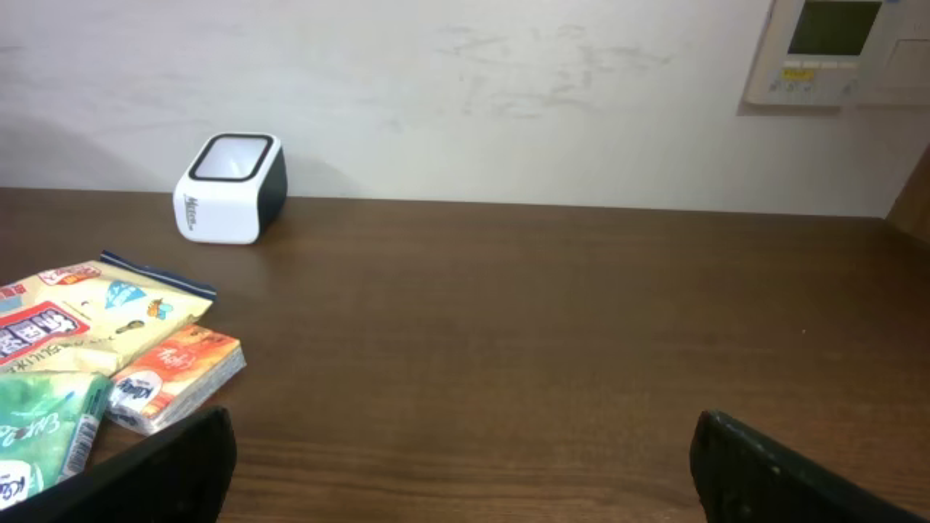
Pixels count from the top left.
Keeping the gripper fixed, to line up with it the small packet located at column 182, row 371 would have to be pushed in this view to the right.
The translation of the small packet located at column 182, row 371 that puts it where the snack packet located at column 89, row 313 is, in camera coordinates, is 10.4 centimetres left, 3.1 centimetres up and 5.4 centimetres forward.
